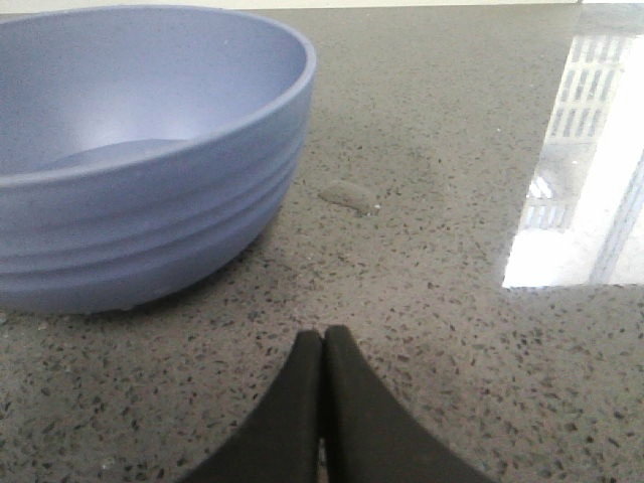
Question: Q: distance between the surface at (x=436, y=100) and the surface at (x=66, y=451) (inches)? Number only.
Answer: 10.8

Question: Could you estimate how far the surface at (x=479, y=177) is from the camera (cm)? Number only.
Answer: 24.2

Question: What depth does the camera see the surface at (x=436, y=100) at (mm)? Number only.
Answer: 319

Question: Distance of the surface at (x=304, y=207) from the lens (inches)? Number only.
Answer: 8.7

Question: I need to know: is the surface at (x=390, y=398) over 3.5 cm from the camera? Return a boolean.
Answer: true

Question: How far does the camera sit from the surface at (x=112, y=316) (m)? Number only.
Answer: 0.169

